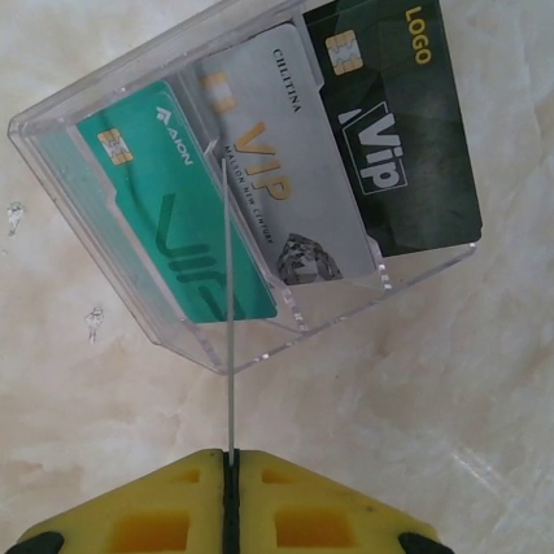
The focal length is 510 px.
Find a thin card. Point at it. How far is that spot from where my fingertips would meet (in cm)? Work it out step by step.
Where the fingertips would meet: at (233, 477), depth ≈ 9.3 cm
Thin card: at (389, 94), depth ≈ 13.6 cm
Ahead = object depth - fingertip depth = 13.6 - 9.3 = 4.3 cm
Right of the fingertips ≈ 4.2 cm
Down from the fingertips ≈ -8.6 cm
Straight-line distance = sqrt(ahead^2 + right^2 + down^2) = sqrt(4.3^2 + 4.2^2 + (-8.6)^2) = 10.5 cm
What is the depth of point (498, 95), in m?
0.236
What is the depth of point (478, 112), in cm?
23.6
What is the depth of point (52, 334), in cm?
20.3
